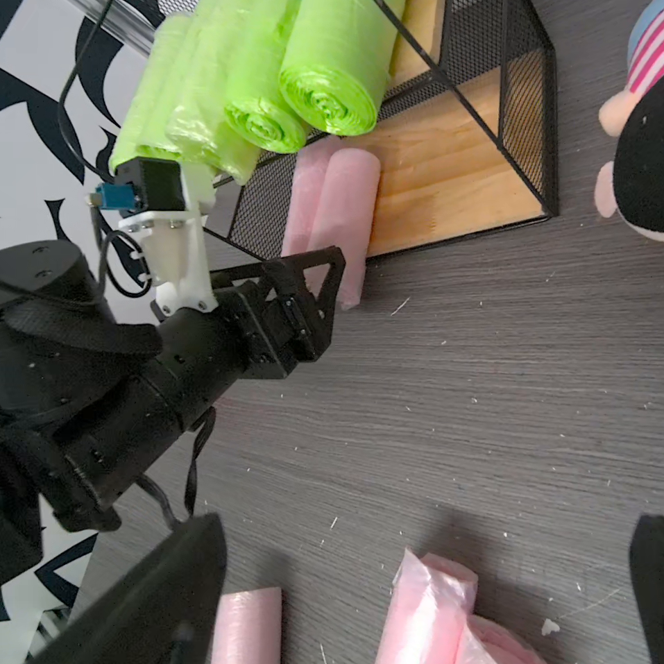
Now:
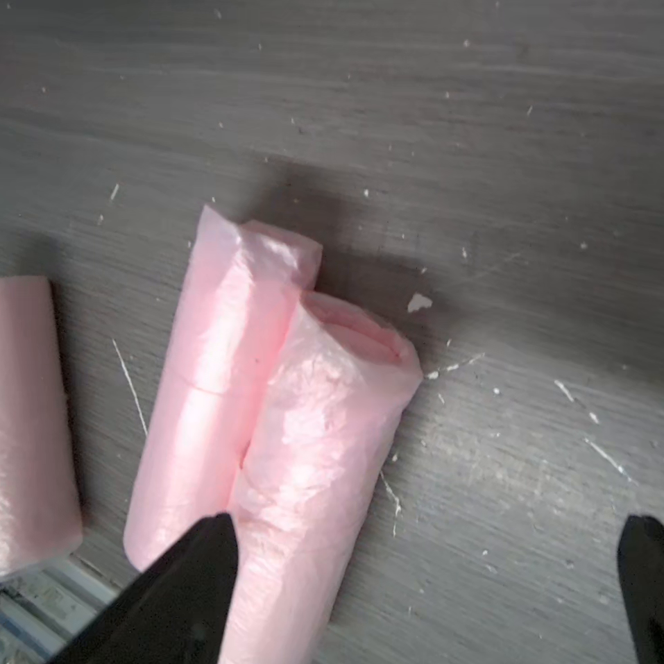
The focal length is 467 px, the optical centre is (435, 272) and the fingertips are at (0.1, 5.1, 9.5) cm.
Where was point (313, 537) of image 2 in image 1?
out of view
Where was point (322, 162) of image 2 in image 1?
[474, 510]
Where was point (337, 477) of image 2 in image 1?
out of view
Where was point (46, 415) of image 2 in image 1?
out of view
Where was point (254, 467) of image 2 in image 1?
out of view
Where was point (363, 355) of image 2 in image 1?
out of view
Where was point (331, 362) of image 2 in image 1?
out of view
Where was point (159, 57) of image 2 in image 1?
[370, 433]
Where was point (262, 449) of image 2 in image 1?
out of view
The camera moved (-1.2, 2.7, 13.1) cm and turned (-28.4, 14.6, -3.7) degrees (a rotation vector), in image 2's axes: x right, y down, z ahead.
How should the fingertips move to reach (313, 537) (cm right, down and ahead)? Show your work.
Same point in image 1: out of view, so can't triangulate
Depth by eye ≈ 16.4 cm
Right of the camera ≈ -4.3 cm
Down from the camera ≈ 8.7 cm
Offset = (right, down, depth) − fingertips = (-4.3, 8.7, 16.4) − (0.1, 5.1, 9.5) = (-4.4, 3.6, 6.9) cm
Is that point where the fingertips would close? no
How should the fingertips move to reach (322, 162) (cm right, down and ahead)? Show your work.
Same point in image 1: (474, 510)
Lens distortion: small, but non-square pixels can throw off triangulation
Depth by eye ≈ 20.4 cm
Right of the camera ≈ -4.9 cm
Down from the camera ≈ -4.5 cm
Offset = (right, down, depth) − fingertips = (-4.9, -4.5, 20.4) − (0.1, 5.1, 9.5) = (-5.0, -9.6, 10.9) cm
Is that point where the fingertips would close? no
